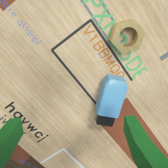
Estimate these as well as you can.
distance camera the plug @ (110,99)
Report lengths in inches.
6.4 inches
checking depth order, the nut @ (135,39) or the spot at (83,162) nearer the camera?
the nut @ (135,39)
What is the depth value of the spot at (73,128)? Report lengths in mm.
198 millimetres
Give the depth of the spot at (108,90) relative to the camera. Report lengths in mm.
159 millimetres
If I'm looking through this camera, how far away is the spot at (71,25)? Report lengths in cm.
15.6 centimetres
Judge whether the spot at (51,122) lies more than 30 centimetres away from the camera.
no
